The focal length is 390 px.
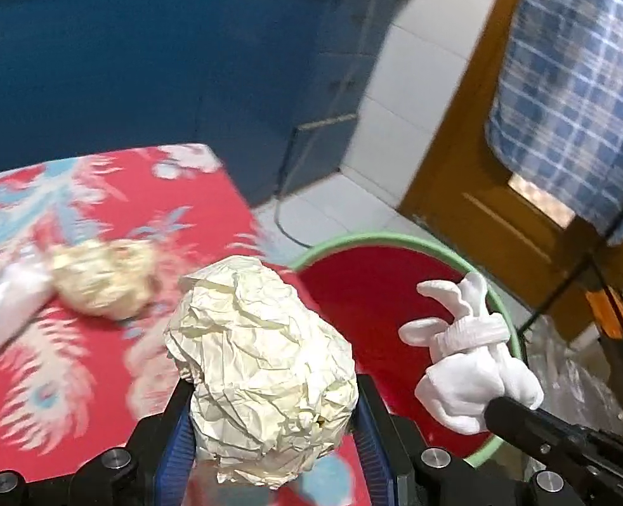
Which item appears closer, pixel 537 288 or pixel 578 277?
pixel 578 277

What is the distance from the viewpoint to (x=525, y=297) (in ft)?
4.290

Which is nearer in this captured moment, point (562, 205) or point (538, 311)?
point (538, 311)

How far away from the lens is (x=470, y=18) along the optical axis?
1017 mm

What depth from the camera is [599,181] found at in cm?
94.7

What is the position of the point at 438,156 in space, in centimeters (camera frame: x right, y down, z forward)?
(44.7, -34.1, 129.5)

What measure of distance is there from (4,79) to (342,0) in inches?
32.39

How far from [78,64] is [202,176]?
357 millimetres

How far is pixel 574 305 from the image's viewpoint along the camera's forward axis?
1.180m

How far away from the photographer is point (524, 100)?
102.7 centimetres

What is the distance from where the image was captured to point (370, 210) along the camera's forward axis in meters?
1.435

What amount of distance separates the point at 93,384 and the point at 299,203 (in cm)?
117.7

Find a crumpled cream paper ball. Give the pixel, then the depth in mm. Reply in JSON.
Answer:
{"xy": [264, 368], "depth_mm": 93}

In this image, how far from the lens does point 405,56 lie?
3.948 ft

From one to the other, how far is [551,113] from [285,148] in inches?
33.16

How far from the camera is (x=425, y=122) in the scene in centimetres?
128.2

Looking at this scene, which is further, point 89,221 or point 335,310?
point 335,310

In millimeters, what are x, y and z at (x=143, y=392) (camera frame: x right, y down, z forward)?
(-90, 75, 188)
